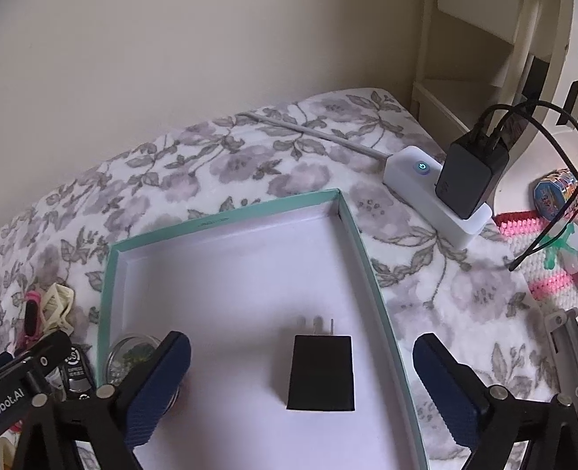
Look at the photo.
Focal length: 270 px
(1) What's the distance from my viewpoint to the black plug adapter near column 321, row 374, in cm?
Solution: 15.2
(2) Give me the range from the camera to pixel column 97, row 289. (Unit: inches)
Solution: 9.5
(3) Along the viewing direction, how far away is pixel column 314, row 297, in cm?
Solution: 21.1
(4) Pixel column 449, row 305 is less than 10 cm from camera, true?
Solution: No
